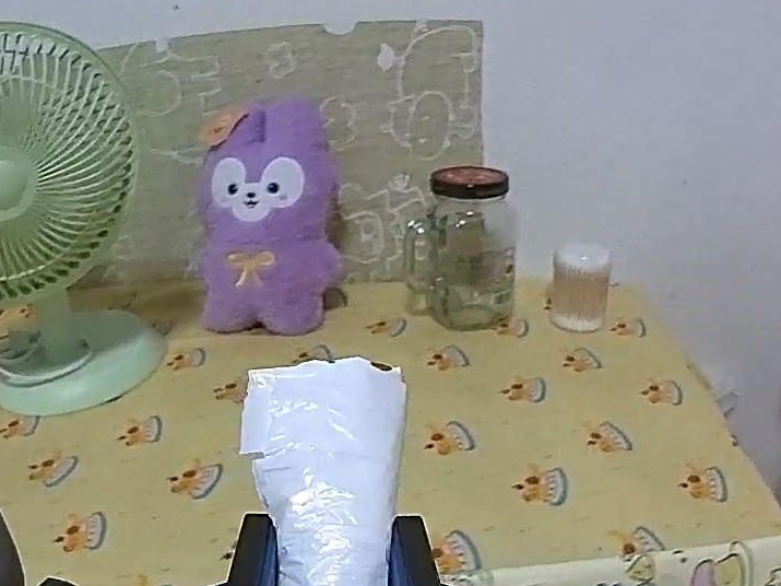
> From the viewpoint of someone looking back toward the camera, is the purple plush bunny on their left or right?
right
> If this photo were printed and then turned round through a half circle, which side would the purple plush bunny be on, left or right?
right
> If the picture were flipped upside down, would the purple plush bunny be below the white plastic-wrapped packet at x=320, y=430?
yes
